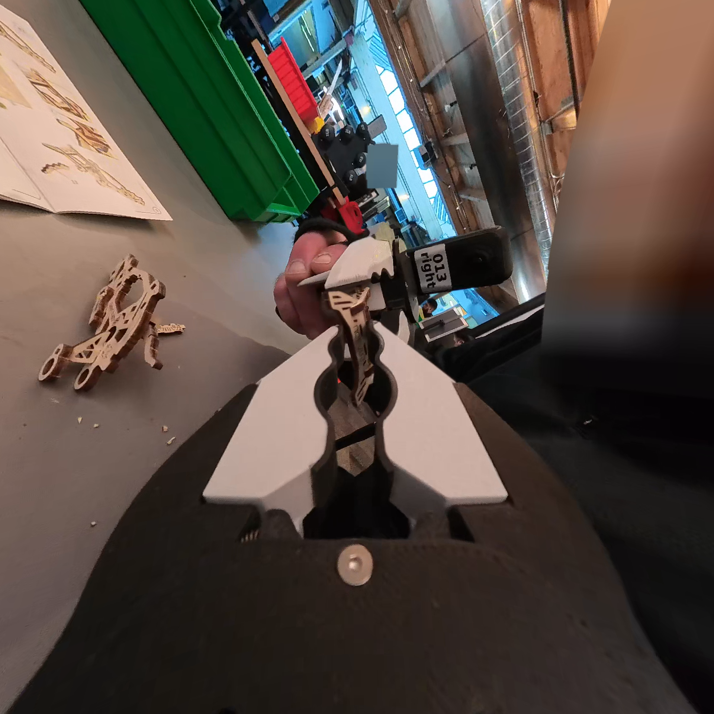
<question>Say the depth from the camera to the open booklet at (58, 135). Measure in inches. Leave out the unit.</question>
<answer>7.7</answer>
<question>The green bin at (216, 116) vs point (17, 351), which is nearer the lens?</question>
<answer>point (17, 351)</answer>
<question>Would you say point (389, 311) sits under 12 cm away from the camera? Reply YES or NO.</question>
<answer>NO</answer>
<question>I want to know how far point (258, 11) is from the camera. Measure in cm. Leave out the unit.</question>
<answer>442.7</answer>
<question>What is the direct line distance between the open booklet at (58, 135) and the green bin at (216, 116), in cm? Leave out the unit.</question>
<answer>19.8</answer>
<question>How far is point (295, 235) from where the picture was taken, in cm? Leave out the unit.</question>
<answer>22.4</answer>
